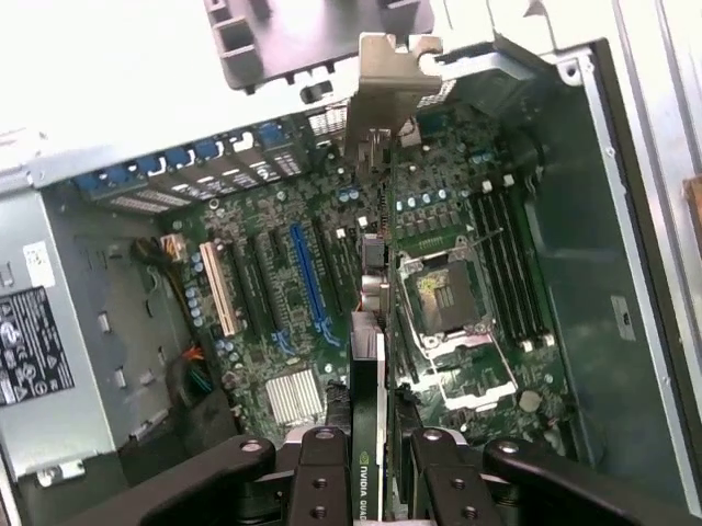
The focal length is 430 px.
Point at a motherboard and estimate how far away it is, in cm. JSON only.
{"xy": [271, 254], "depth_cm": 39.8}
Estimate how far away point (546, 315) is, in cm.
39.7
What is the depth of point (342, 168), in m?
0.394
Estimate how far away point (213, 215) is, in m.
0.398
